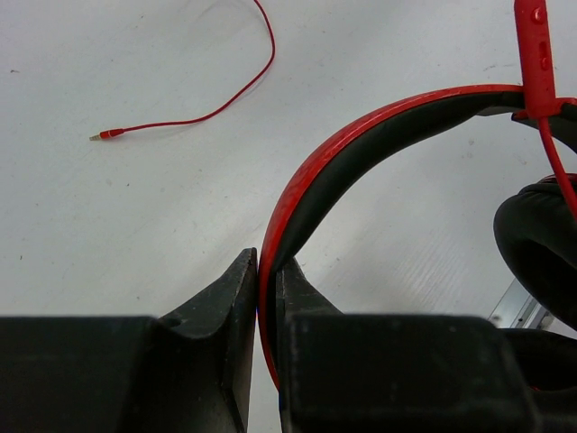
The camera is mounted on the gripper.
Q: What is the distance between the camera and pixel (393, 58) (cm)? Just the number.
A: 39.6
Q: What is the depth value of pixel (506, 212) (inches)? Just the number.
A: 6.3
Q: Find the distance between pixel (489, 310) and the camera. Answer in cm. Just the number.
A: 31.3
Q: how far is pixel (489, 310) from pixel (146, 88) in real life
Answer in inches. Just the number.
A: 15.9
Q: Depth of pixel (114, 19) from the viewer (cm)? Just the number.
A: 40.5
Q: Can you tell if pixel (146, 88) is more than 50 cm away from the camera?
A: No.
